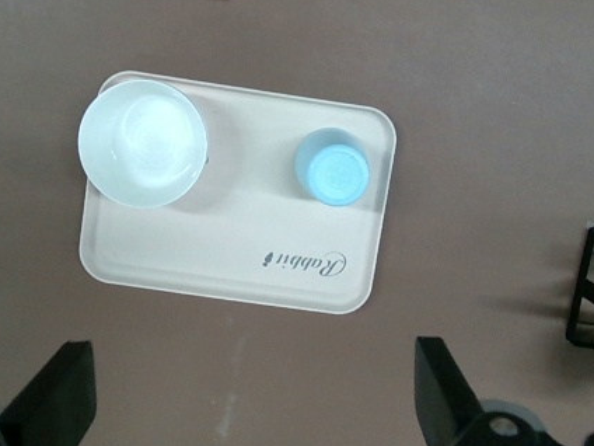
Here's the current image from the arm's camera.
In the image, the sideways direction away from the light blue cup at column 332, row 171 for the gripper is left.
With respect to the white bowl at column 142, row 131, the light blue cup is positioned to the right in the frame.
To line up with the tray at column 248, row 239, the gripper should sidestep left.
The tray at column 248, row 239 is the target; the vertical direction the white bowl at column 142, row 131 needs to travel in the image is down.
